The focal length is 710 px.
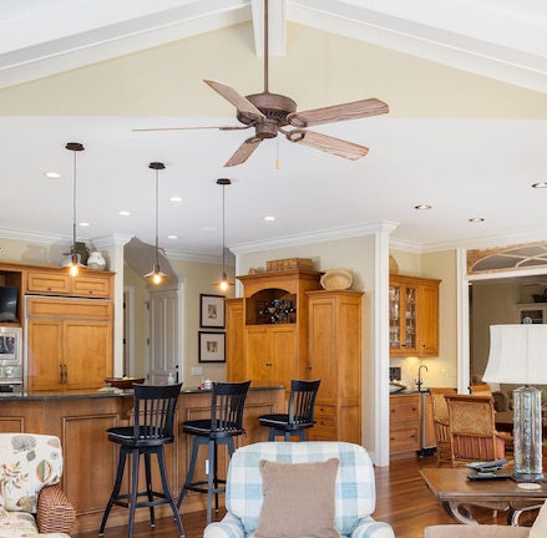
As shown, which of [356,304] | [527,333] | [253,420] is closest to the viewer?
[527,333]

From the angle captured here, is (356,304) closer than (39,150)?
No

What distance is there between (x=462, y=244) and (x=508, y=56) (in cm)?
525

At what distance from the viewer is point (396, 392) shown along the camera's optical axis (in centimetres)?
847

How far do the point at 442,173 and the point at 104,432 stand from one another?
3251mm

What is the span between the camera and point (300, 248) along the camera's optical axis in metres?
8.82

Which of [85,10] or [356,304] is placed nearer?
[85,10]

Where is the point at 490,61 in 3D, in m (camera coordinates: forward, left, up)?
(4.07, -1.22, 1.17)

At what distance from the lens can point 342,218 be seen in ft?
25.0

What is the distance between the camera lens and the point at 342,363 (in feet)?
25.8

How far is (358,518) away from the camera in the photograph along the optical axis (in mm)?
3465

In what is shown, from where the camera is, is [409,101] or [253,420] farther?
[253,420]

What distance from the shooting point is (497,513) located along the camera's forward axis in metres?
5.60

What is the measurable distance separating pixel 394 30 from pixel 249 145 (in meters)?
1.12

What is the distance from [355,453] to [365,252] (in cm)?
461

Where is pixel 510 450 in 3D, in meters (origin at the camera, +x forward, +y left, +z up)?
(7.66, -2.54, -1.94)

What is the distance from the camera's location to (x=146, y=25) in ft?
12.9

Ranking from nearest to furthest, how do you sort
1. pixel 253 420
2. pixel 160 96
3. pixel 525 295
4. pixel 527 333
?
pixel 527 333
pixel 160 96
pixel 253 420
pixel 525 295

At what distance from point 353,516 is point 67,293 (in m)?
5.66

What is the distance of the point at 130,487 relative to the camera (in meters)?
5.26

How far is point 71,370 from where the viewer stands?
824 cm

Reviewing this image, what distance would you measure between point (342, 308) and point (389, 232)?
100 cm

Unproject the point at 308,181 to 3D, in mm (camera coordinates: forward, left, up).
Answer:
(5892, -286, 723)
